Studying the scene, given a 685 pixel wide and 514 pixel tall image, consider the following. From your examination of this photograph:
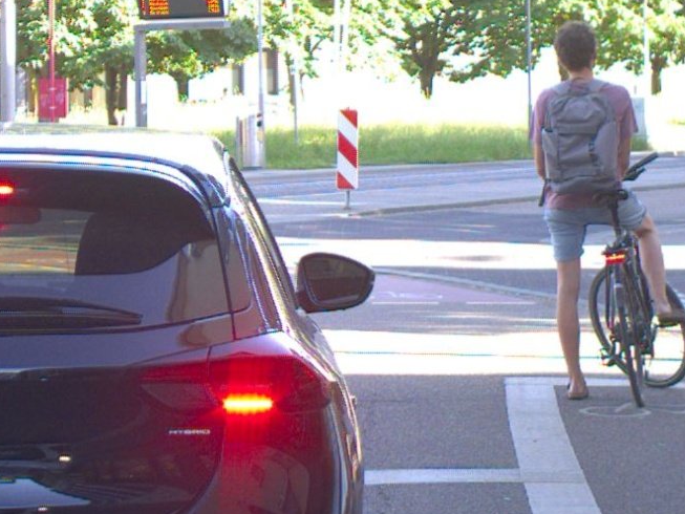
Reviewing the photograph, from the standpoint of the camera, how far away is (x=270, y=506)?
706 centimetres

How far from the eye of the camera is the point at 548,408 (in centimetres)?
1746

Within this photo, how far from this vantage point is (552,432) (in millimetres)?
16385

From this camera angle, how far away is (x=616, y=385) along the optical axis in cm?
1806

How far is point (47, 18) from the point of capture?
76141mm

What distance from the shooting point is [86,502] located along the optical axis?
22.7ft

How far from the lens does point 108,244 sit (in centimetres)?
730

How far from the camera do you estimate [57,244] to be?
7320mm

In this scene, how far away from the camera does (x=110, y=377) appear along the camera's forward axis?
6.97m
